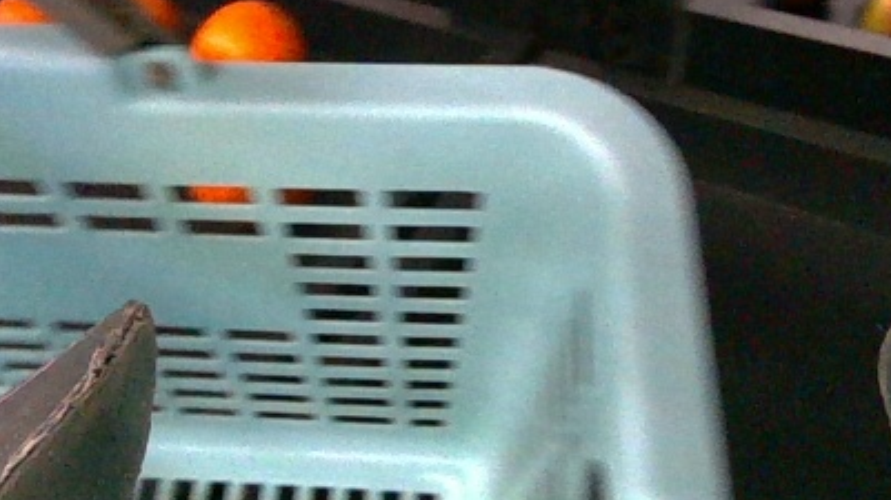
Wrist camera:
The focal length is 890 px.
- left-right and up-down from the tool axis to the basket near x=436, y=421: left 0.4 in, down 7.4 in
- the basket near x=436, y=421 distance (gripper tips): 9.7 in
